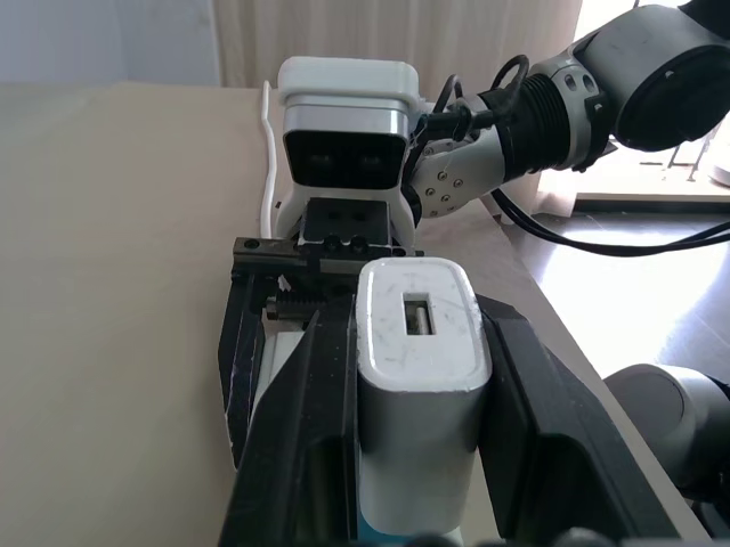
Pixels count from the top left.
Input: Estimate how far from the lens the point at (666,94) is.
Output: Approximately 23.2cm.
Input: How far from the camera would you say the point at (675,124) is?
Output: Approximately 24.4cm.
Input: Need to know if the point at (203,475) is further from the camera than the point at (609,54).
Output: No.
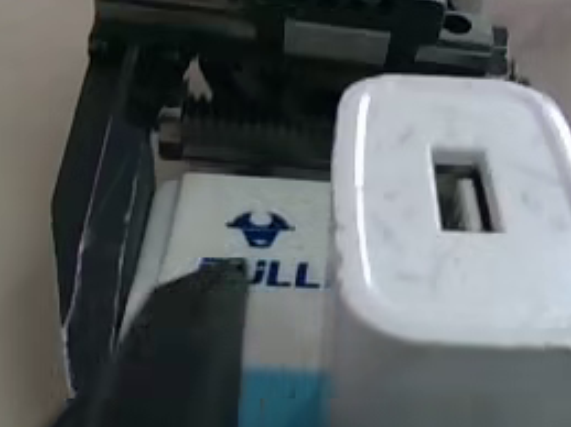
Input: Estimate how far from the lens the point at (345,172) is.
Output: Approximately 8.5cm.
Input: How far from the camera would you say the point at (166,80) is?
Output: Approximately 16.1cm.
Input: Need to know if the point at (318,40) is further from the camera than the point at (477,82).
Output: Yes.
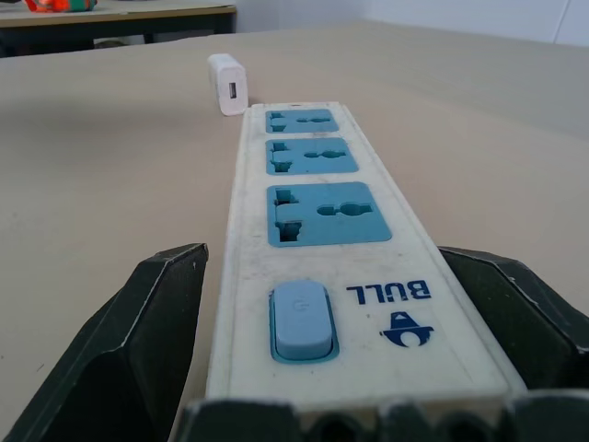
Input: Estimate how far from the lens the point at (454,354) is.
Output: Approximately 6.7cm.
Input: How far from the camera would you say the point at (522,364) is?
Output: Approximately 6.8cm.
